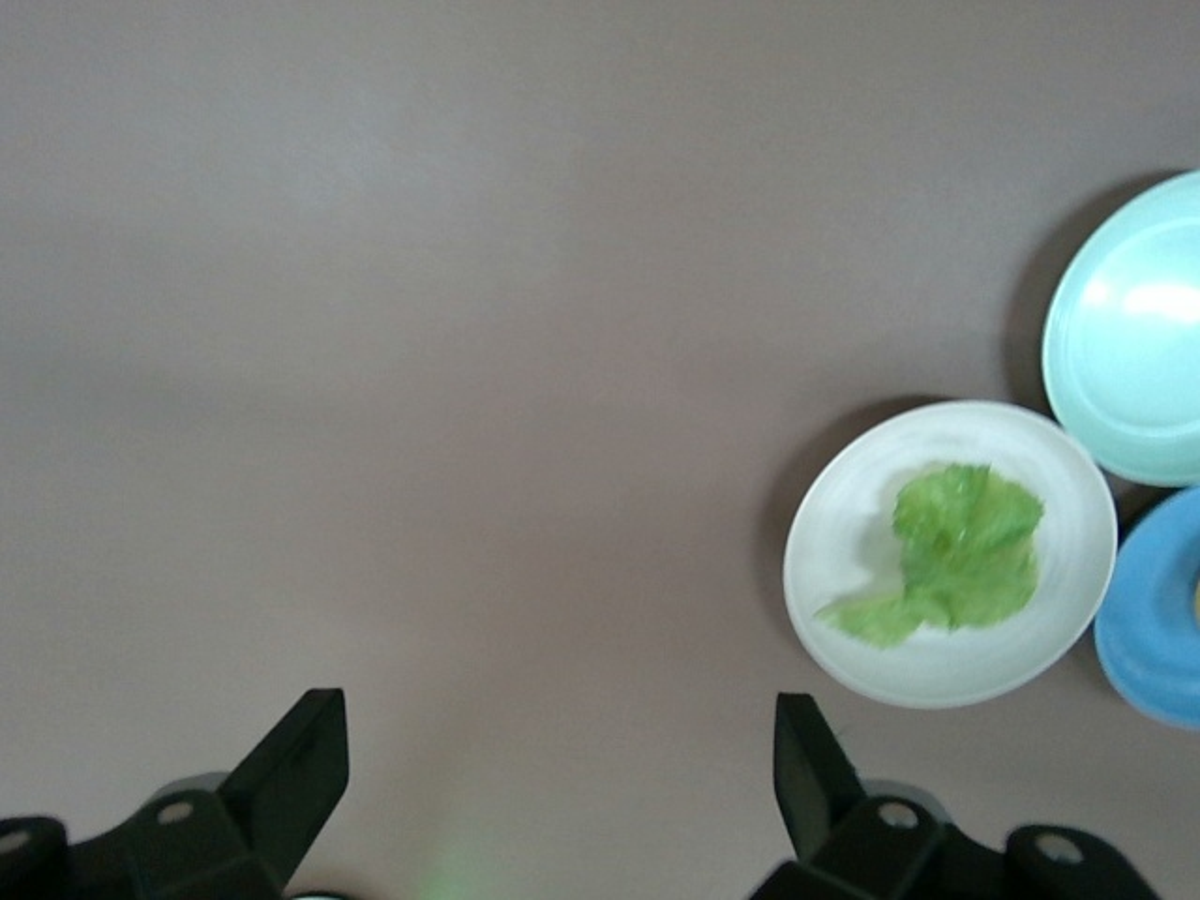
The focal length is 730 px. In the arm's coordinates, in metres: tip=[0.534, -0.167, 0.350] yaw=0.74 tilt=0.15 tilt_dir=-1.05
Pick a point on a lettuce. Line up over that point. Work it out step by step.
Lettuce: at (955, 548)
Spot straight below the gripper: (607, 430)
Error right in the picture ≈ 0.242 m
Error up in the picture ≈ -0.082 m
Picture right, in the arm's axes = (cos(yaw), sin(yaw)) = (cos(0.74), sin(0.74)) = (0.738, 0.674)
Picture up, in the arm's axes = (-sin(yaw), cos(yaw)) = (-0.674, 0.738)
Move = error right * picture right + error up * picture up = 0.242 * (0.738, 0.674) + (-0.082) * (-0.674, 0.738) = (0.234, 0.103) m
Goal = tip + move = (0.534, -0.167) + (0.234, 0.103) = (0.768, -0.064) m
Distance to move = sqrt(0.234^2 + 0.103^2) = 0.256 m
Lined up already (within 0.02 m)? 0.256 >= 0.02, so no
